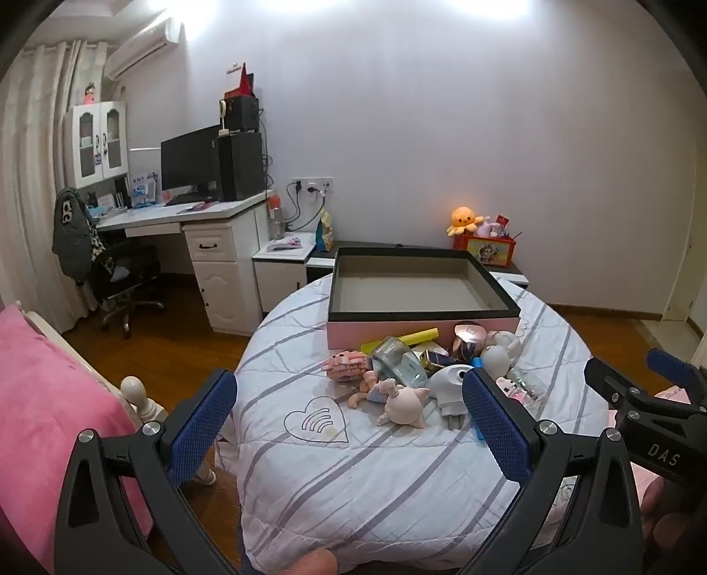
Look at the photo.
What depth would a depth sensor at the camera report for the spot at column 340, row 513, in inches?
Around 6.8 inches
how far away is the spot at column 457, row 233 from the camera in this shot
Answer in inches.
Around 52.1 inches
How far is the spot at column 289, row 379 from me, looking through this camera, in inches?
Around 12.3 inches
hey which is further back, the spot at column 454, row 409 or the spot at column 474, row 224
The spot at column 474, row 224
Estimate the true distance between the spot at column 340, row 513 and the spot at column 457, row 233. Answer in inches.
Around 54.3 inches
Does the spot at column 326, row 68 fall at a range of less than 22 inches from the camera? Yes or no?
No
